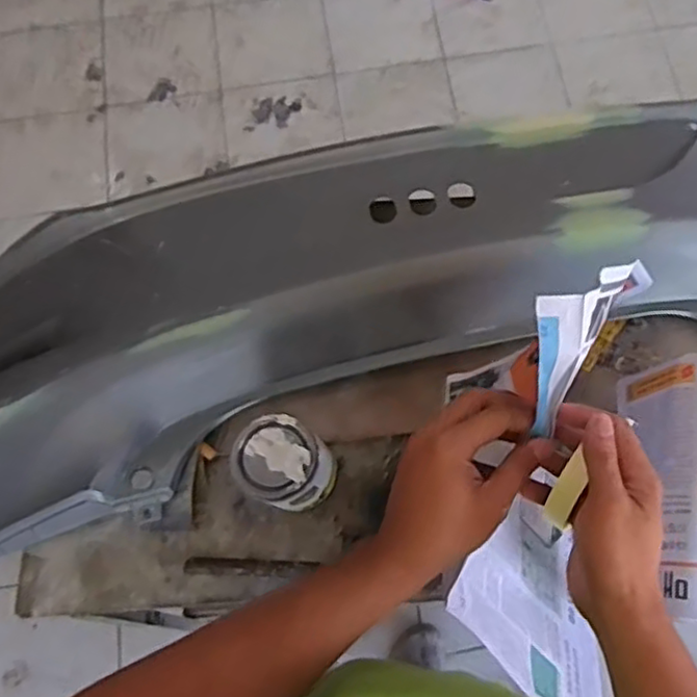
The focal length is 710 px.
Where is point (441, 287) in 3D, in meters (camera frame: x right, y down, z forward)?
(0.125, -0.078, 0.925)

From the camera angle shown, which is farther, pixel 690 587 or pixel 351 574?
pixel 690 587

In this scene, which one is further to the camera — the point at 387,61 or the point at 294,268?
the point at 387,61

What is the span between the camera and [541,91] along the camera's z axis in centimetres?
199.8

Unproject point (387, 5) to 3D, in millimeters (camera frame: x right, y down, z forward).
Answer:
(133, -995, 2178)

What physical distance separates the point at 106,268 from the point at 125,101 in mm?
1233

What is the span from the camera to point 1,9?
92.17 inches

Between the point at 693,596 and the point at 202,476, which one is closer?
the point at 693,596

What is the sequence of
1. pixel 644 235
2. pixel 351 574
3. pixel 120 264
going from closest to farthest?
1. pixel 351 574
2. pixel 644 235
3. pixel 120 264

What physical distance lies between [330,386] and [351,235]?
226mm

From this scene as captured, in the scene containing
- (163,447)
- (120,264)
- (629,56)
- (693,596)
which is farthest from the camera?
(629,56)

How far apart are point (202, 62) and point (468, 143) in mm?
1327

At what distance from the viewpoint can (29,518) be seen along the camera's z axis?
38.05 inches

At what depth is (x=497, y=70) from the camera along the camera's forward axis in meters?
2.037

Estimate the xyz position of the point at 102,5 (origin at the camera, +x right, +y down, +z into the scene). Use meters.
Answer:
(-0.675, -0.975, 2.309)

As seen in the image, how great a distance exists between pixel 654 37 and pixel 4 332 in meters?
1.894

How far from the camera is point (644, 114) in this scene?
1.077m

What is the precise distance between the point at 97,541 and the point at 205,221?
457 millimetres

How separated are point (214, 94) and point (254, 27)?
0.248 metres

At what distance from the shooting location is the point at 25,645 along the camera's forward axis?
159.6 centimetres

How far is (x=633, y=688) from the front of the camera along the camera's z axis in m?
0.379

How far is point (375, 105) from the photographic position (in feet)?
6.630

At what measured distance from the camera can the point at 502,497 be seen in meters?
0.452
